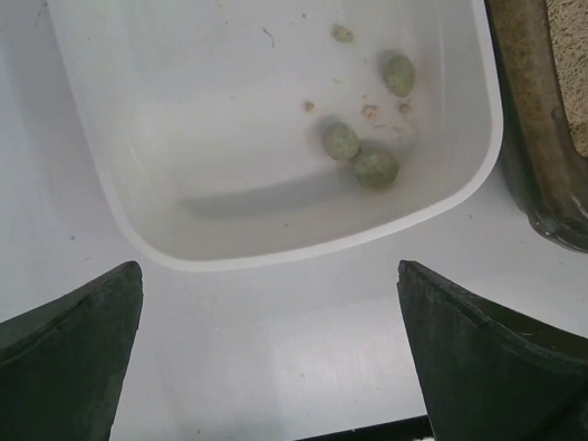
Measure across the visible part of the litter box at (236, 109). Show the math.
Real span ≈ 28.2 cm
Opposite edges: (78, 109), (500, 109)
Apparent span = 500 - 78 = 422 px
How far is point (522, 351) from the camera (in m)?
0.075
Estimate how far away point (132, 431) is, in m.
0.380
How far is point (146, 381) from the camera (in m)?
0.377
